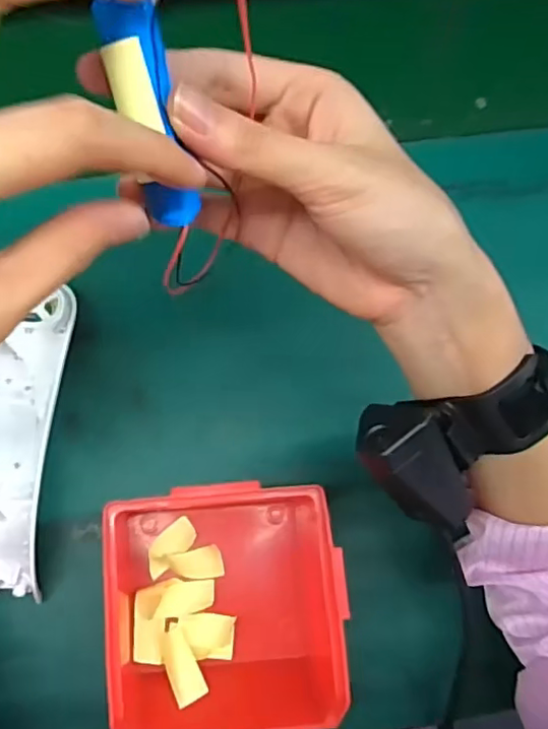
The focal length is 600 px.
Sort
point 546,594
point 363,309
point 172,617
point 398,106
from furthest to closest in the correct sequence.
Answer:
1. point 398,106
2. point 172,617
3. point 546,594
4. point 363,309

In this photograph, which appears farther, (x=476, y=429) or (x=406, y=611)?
(x=406, y=611)

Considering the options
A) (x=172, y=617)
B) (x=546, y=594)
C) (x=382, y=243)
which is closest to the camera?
(x=382, y=243)

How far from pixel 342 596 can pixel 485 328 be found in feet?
0.511

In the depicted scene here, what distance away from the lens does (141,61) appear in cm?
19.2

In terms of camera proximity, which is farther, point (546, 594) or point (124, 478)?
point (124, 478)

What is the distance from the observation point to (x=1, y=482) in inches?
13.33

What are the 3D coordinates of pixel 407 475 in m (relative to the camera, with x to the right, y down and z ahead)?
(0.059, 0.050, 0.271)

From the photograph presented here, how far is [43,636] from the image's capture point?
0.345m

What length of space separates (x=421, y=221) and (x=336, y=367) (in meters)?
0.162

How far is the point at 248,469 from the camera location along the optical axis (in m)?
0.391

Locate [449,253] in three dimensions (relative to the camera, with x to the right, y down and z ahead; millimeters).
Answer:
(66, -41, 239)

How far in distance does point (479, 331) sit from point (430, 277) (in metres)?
0.035

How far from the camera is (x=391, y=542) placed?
39.0 centimetres

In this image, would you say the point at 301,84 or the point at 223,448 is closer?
the point at 301,84

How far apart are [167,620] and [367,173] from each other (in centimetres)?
27.6

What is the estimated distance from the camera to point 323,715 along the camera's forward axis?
0.322 metres

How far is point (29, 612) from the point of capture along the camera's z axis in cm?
34.6

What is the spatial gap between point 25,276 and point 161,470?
230 mm

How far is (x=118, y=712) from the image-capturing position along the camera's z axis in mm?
286

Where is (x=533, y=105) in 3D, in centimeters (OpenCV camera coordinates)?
(21.7, -21.6, 55.1)

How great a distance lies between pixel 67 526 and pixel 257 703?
0.157m

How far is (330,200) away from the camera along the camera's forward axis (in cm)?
22.0
